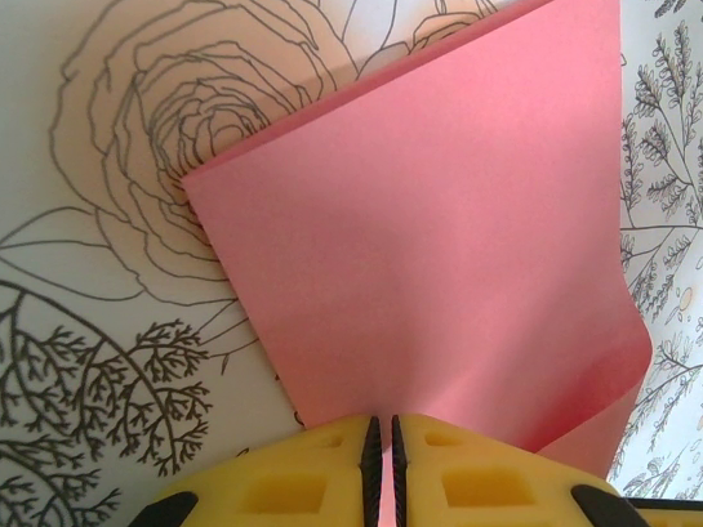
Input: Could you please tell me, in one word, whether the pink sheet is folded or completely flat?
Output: Folded
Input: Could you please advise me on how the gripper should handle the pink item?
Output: Pinch it gently by an edge and lift slowly so it doesn't crease or tear.
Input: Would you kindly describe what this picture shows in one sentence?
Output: A pink sheet that looks like paper lies on a white surface decorated with flower and plant drawings, with the yellow fingers of a gripper at the bottom edge.
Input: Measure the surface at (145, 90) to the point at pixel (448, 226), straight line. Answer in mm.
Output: 53
